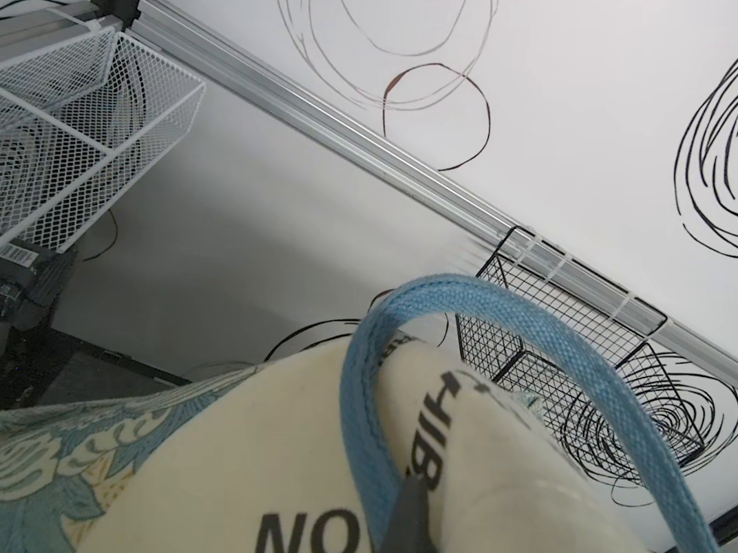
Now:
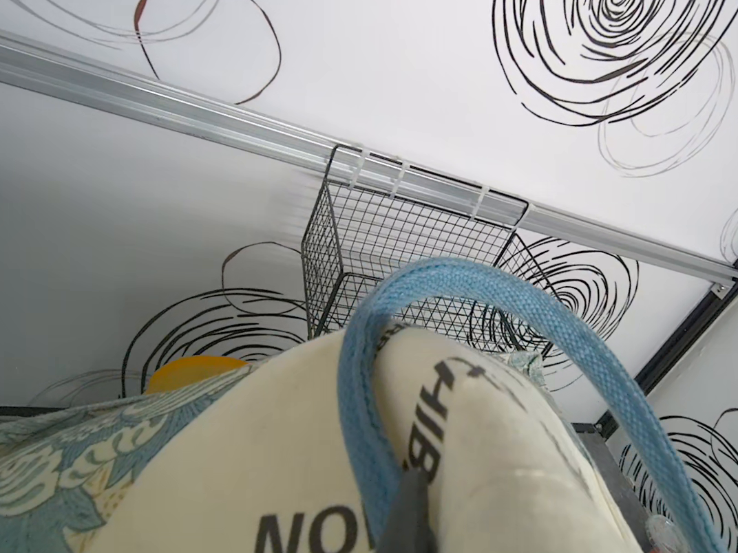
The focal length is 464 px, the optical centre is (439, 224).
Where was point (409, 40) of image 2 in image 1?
[600, 149]
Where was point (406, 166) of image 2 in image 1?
[568, 258]
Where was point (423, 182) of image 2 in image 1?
[577, 275]
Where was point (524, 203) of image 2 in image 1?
[662, 317]
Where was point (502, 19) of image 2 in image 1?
[687, 149]
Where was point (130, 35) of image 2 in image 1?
[378, 100]
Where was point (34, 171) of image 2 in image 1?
[262, 187]
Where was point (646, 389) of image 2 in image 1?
[727, 535]
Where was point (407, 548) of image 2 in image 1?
on the gripper
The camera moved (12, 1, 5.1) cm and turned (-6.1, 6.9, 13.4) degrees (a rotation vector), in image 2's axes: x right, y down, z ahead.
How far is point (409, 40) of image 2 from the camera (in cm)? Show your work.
In image 1: (600, 149)
Lens distortion: small, but non-square pixels can throw off triangulation
Depth ≈ 47.5 cm
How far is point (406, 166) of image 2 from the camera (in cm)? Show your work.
In image 1: (568, 258)
Lens distortion: small
With the camera's turn undone = (568, 258) rotated by (6.1, -6.9, -13.4) degrees = (509, 185)
Parallax in x = 509 - 406 = 103 px
Pixels from centre = 509 - 439 = 70 px
Depth = (focal length * move right - pixels from centre * move ahead) / parallax = (464 * 12 - 70 * 5.1) / 103 = (5568 - 357) / 103 = 5211 / 103 = 50.6 cm
